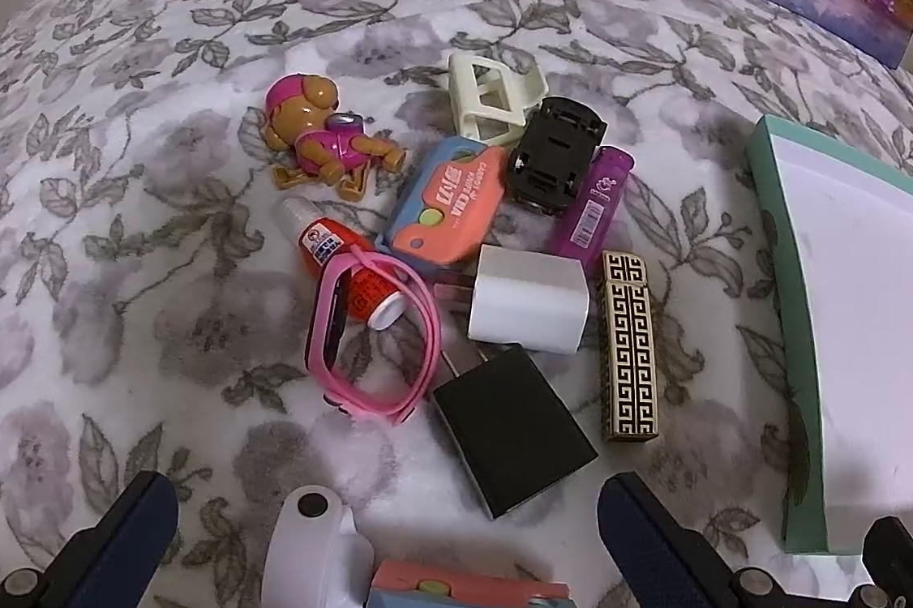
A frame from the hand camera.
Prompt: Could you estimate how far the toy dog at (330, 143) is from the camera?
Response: Roughly 0.225m

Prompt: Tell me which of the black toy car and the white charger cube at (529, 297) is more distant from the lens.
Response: The black toy car

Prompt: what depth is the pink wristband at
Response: Roughly 0.183m

